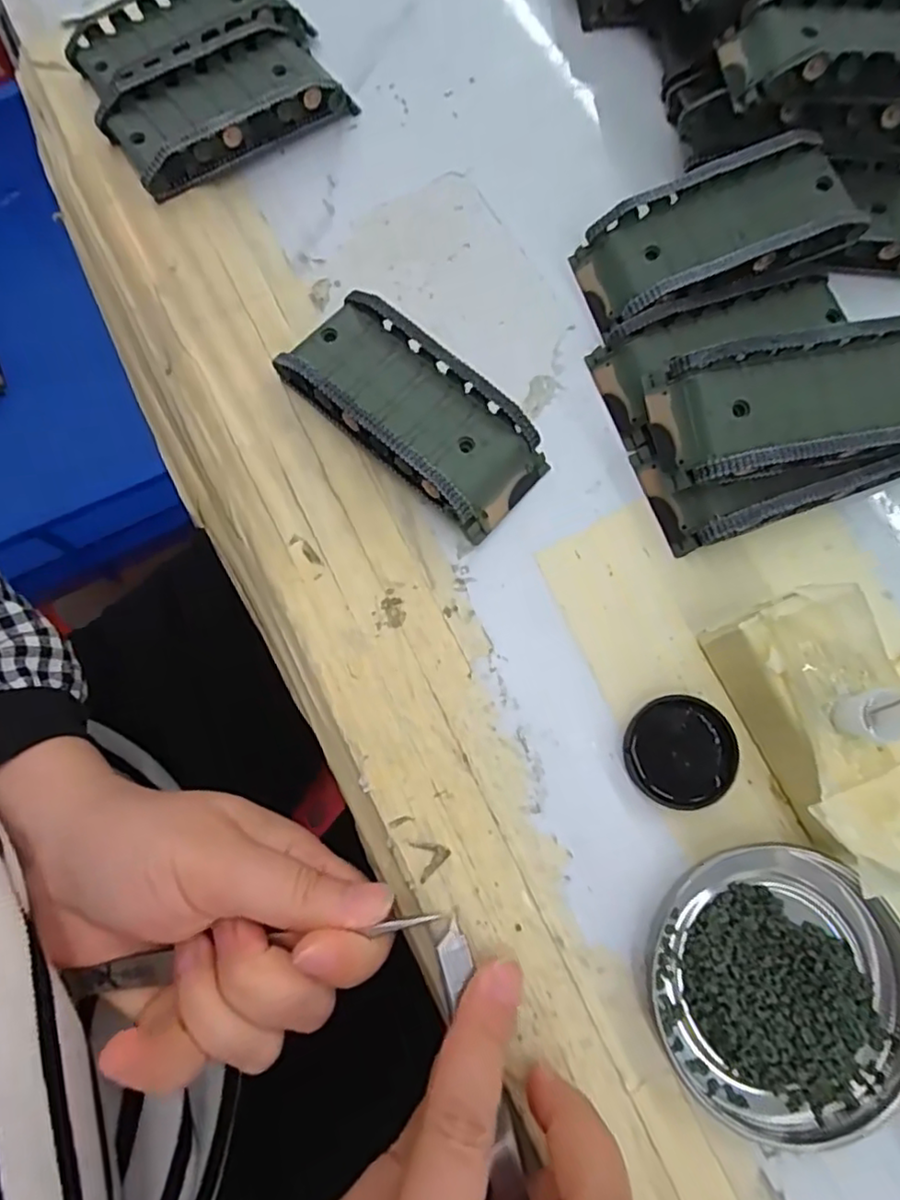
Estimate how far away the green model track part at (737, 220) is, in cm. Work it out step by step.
Opposite edges: (577, 281), (840, 181)
Real span: about 10.8 cm
Span in pixels = sqrt((840 - 577)^2 + (281 - 181)^2) = 281 px
Focal length: about 640 px
Distance from the camera = focal length * real span / span in pixels = 640 * 10.8 / 281 = 24.6 cm
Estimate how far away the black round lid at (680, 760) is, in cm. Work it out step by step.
Opposite edges: (623, 752), (740, 752)
Real span: about 3.9 cm
Span in pixels = 740 - 623 = 117 px
Distance from the camera = focal length * real span / span in pixels = 640 * 3.9 / 117 = 21.3 cm
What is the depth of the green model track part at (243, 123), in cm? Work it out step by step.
Opposite edges: (126, 158), (323, 68)
Real span: about 9.0 cm
Span in pixels = sqrt((323 - 126)^2 + (158 - 68)^2) = 217 px
Distance from the camera = focal length * real span / span in pixels = 640 * 9.0 / 217 = 26.5 cm
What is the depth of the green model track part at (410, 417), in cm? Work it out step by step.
Opposite edges: (317, 327), (520, 501)
Real span: about 9.7 cm
Span in pixels = sqrt((520 - 317)^2 + (501 - 327)^2) = 267 px
Distance from the camera = focal length * real span / span in pixels = 640 * 9.7 / 267 = 23.3 cm
